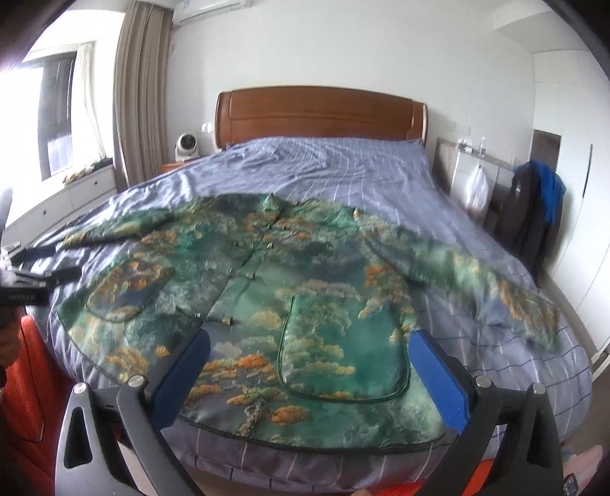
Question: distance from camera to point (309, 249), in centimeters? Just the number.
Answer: 40.7

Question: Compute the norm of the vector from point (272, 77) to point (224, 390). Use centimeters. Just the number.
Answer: 216.3

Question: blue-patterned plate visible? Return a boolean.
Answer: false

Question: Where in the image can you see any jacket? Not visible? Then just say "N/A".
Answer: (290, 290)

